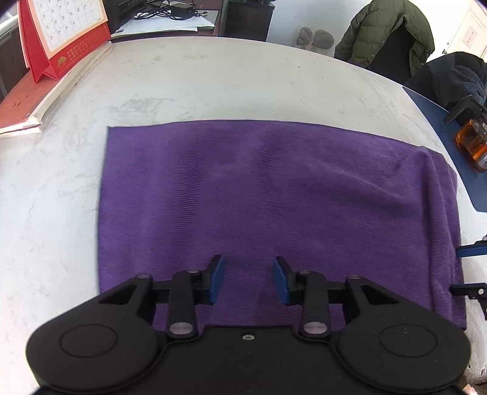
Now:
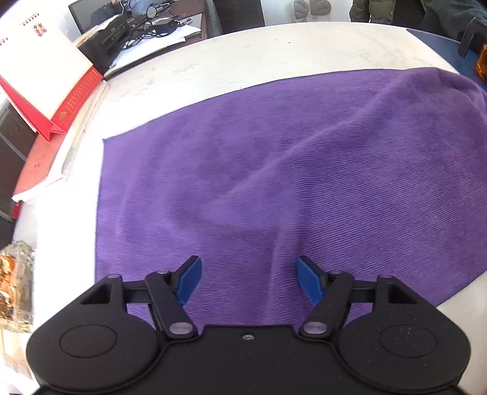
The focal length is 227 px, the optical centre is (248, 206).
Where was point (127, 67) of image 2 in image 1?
[135, 37]
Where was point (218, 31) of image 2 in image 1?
[222, 32]
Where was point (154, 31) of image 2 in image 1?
[169, 11]
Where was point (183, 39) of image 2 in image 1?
[196, 29]
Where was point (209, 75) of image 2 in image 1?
[219, 71]
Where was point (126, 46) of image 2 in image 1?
[138, 16]
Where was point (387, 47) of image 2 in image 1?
[383, 97]
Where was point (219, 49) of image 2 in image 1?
[232, 50]
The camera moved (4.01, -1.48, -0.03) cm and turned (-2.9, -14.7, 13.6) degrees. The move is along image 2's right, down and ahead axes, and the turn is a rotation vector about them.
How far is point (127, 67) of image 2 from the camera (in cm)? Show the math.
Same point in image 1: (135, 37)
Lens distortion: too large to triangulate
Depth by eye ≈ 44.1 cm
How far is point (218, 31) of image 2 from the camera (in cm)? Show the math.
Same point in image 1: (222, 32)
Lens distortion: too large to triangulate
Depth by eye ≈ 129.2 cm
